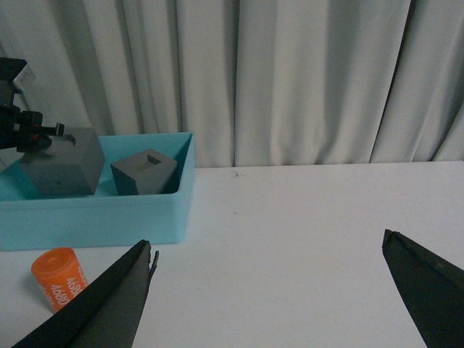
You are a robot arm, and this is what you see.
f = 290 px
the orange cylinder at pixel column 56, row 271 from gripper fingertips	0.319 m
the blue box at pixel column 160, row 220 offset from gripper (L/R)	0.118 m to the left
measured depth of the blue box at pixel column 160, row 220	0.440 m
